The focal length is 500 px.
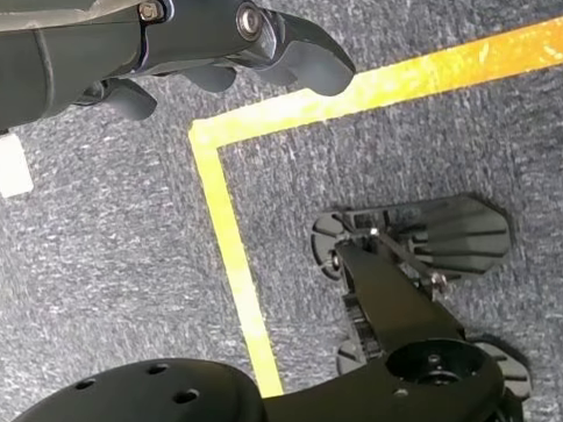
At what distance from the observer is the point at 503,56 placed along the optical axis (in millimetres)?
553

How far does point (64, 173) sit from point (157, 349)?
1.236 ft

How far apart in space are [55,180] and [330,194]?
21.37 inches

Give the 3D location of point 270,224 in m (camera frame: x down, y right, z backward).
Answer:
(0.020, -0.018, -0.737)

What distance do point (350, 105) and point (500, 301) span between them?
0.976 feet

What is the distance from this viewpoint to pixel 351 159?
0.655 m

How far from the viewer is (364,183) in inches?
25.92

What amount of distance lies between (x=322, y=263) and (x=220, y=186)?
0.622 ft

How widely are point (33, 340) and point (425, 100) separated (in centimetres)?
100.6

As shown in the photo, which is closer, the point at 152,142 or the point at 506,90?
the point at 506,90

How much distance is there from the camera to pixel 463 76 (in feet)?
1.882

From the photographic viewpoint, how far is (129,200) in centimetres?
84.2

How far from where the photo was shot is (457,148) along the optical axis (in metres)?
0.599

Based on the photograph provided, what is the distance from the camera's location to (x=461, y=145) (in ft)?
1.959

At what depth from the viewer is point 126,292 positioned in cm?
92.2

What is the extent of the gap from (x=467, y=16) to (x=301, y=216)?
31.2cm

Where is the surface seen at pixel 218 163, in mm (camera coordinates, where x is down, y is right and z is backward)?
(-71, -96, -742)

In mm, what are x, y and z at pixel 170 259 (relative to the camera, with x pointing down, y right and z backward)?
(84, -193, -848)

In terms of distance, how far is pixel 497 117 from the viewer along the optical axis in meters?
0.574

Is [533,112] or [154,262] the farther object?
[154,262]
